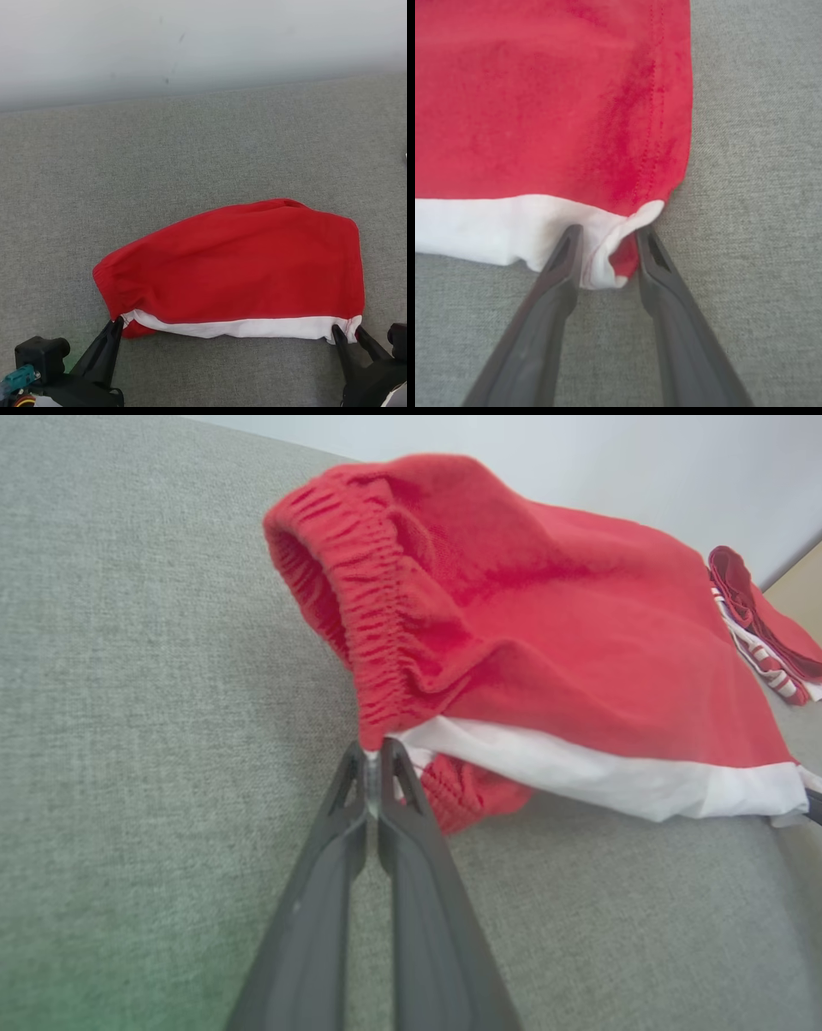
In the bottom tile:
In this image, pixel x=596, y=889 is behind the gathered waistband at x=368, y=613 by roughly 2.3 in.
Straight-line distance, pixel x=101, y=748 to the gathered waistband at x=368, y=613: 3.1 in.
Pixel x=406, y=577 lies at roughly 4.3 in from the camera.
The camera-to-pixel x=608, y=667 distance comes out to 6.4 in.
